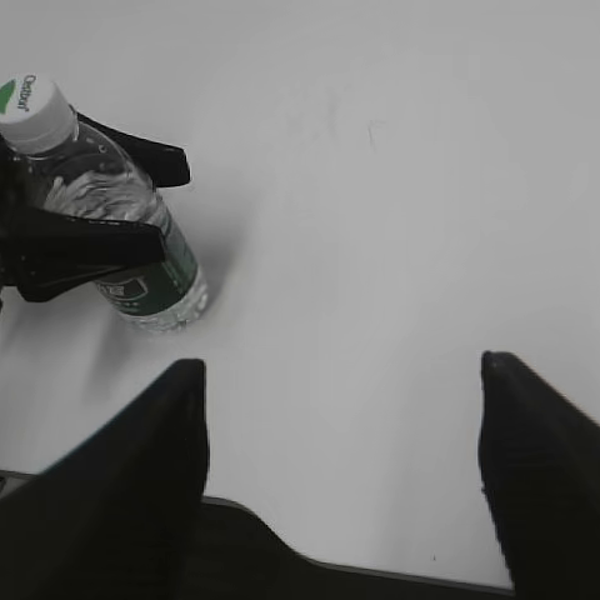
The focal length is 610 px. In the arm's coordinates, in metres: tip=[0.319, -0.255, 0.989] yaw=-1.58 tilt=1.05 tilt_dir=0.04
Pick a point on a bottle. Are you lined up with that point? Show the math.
Bottle: pixel (109, 208)
Going straight down, the gripper lands at: (378, 593)
Error right in the picture ≈ -0.131 m
Error up in the picture ≈ 0.172 m
Picture right, in the arm's axes = (cos(yaw), sin(yaw)) = (cos(-1.58), sin(-1.58)) = (-0.009, -1.000)
Picture up, in the arm's axes = (-sin(yaw), cos(yaw)) = (1.000, -0.009)
Move = error right · picture right + error up · picture up = -0.131 · (-0.009, -1.000) + 0.172 · (1.000, -0.009) = (0.173, 0.129) m
Target = tip + move = (0.319, -0.255) + (0.173, 0.129) = (0.492, -0.126) m
Length of the move = √(0.173² + 0.129²) = 0.216 m
Lined up (within 0.02 m)? 0.216 ≥ 0.02, so no
